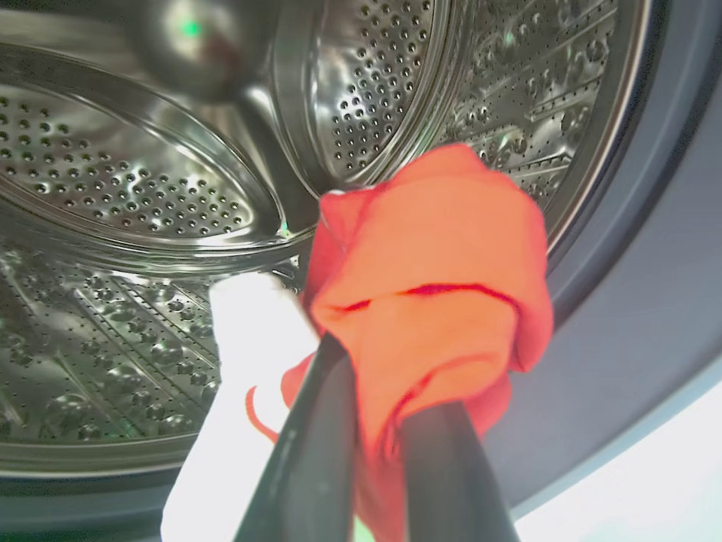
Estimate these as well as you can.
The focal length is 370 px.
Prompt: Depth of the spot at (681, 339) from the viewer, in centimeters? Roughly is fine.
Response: about 15 cm

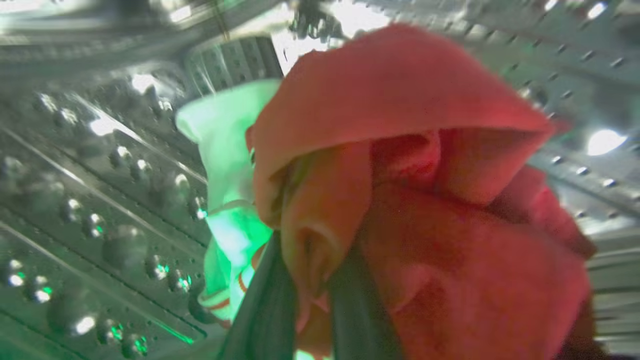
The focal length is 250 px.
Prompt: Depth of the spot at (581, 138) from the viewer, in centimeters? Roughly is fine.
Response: about 21 cm

